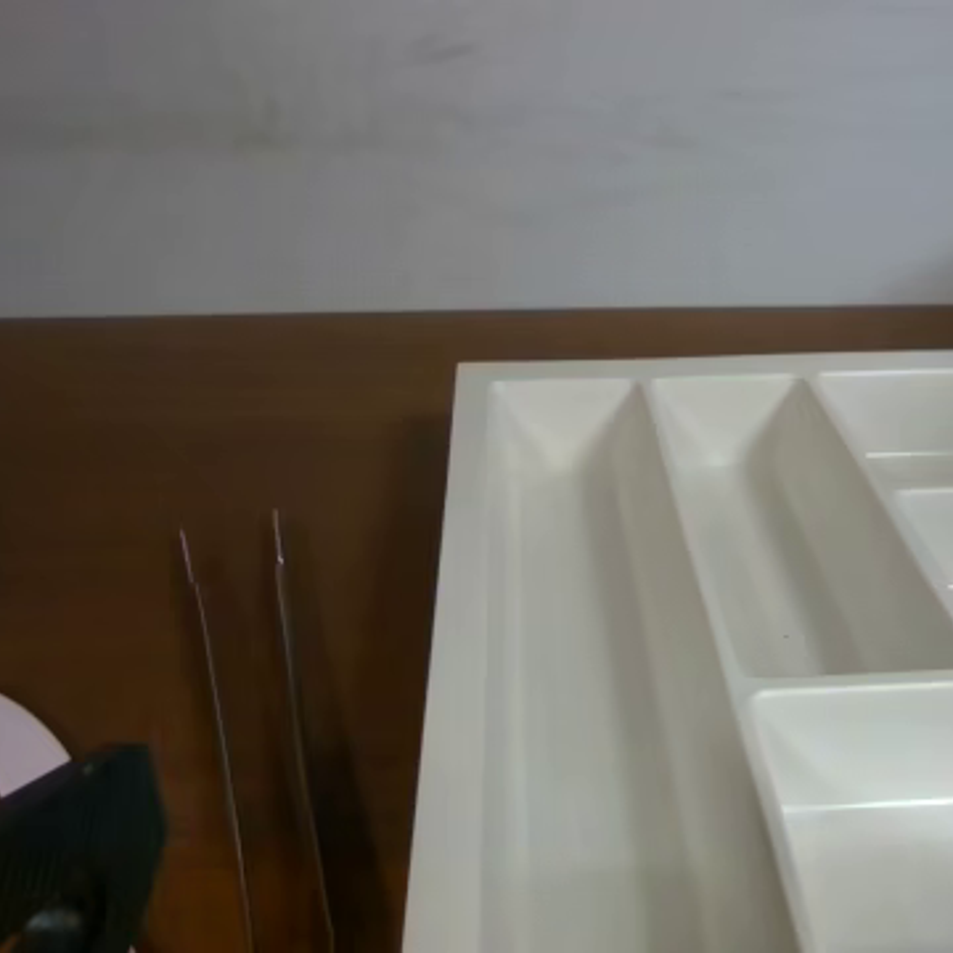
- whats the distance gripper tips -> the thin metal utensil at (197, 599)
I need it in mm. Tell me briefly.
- 307 millimetres away.
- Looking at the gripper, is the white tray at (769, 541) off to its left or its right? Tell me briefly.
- Right, no doubt.
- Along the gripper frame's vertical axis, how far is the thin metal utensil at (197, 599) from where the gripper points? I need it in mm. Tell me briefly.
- Move the gripper 131 millimetres down.
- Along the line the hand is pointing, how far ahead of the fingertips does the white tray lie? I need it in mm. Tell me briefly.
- About 264 millimetres.
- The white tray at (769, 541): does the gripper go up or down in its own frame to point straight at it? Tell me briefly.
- It's down.
